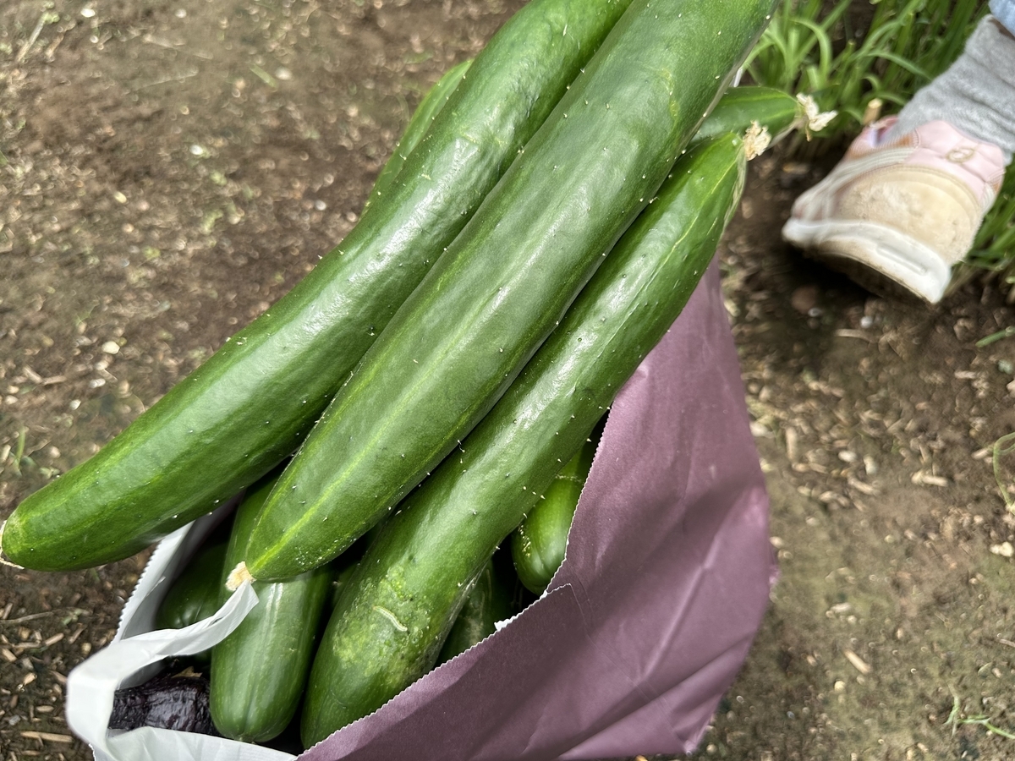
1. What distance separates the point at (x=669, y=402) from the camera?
Roughly 0.393 metres
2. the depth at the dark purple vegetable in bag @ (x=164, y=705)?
Roughly 0.377 metres
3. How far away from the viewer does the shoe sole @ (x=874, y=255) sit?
Roughly 0.530 metres
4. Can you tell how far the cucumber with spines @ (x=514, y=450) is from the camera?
Roughly 0.359 metres
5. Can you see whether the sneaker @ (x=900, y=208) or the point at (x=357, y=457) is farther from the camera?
The sneaker @ (x=900, y=208)
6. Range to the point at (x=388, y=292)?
Roughly 0.365 metres
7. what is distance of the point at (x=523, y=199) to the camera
Roughly 0.346 metres
